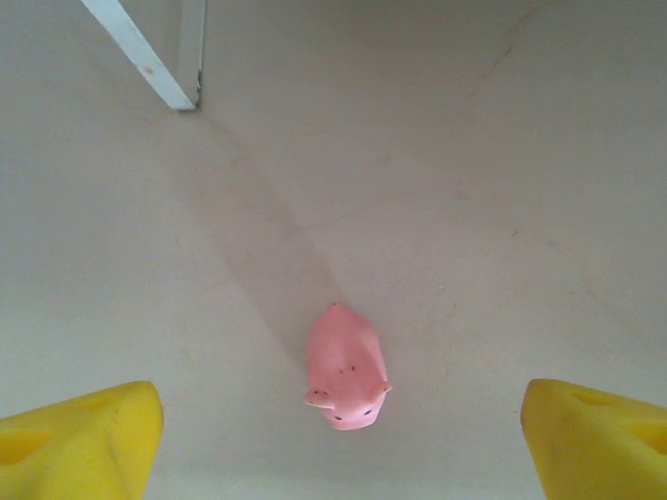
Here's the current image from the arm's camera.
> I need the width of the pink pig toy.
3 centimeters
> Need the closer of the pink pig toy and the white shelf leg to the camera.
the pink pig toy
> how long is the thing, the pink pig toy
5 centimeters
